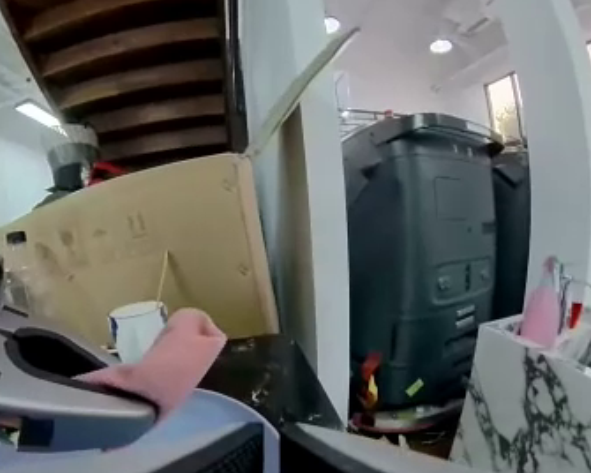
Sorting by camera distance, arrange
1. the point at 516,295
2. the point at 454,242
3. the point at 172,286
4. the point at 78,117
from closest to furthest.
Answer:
the point at 172,286 < the point at 454,242 < the point at 516,295 < the point at 78,117

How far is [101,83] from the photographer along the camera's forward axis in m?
1.49

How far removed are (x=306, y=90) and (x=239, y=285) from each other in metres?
0.29

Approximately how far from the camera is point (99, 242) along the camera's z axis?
340 mm

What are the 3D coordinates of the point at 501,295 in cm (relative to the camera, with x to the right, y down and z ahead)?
(81.9, 19.5, 90.7)

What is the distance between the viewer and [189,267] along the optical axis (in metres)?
0.38

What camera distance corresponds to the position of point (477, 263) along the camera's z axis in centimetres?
79.6

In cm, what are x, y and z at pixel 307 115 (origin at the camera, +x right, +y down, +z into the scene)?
(3.1, -29.1, 64.1)

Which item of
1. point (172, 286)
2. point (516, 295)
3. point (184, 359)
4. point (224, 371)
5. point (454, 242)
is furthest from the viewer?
point (516, 295)

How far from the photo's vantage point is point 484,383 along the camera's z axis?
464mm

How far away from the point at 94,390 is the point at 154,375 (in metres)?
0.03

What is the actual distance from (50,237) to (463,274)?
1.01 metres

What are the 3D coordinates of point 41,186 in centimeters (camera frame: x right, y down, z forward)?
(-295.6, -76.2, 246.2)

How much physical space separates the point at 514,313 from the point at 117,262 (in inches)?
50.55

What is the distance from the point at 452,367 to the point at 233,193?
2.860 ft

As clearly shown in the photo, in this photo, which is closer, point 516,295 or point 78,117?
point 516,295

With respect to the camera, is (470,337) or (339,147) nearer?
(339,147)

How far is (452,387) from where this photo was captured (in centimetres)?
75.6

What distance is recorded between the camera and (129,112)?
1729mm

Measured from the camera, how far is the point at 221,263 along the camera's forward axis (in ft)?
1.26

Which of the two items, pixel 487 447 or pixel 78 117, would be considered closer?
pixel 487 447

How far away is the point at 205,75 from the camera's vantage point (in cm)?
165.7

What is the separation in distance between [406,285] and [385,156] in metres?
0.37
